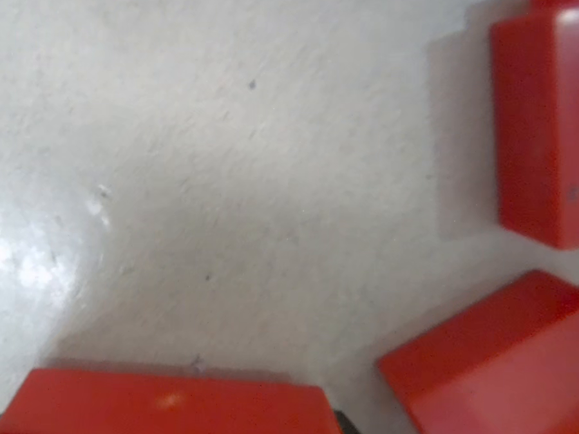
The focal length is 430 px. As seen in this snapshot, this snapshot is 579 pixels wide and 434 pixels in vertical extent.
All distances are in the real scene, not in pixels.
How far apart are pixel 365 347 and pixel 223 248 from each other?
0.038m

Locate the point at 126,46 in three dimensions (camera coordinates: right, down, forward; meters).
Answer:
(-0.033, -0.033, 0.083)

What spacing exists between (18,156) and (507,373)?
105mm

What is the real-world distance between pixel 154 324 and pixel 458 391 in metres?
0.061

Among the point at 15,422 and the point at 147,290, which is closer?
the point at 15,422

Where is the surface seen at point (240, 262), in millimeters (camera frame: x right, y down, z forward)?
(-11, 9, 98)

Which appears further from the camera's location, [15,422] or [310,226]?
[310,226]

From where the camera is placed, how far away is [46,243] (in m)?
0.088

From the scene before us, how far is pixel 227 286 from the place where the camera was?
0.099 metres

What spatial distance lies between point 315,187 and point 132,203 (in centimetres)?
4.0

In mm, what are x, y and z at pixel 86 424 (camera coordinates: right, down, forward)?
(-37, 36, 76)

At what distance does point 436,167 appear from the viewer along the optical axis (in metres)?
0.101

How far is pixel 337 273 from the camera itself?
103 mm

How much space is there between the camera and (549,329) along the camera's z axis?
9.6 cm

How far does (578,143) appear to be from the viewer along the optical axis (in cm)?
8.8

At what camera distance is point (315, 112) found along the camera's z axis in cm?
9.4

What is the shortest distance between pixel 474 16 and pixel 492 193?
33mm

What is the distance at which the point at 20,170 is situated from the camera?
8.4 cm

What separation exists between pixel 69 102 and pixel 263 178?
4.4 centimetres

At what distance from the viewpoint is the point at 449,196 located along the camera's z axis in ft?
0.338
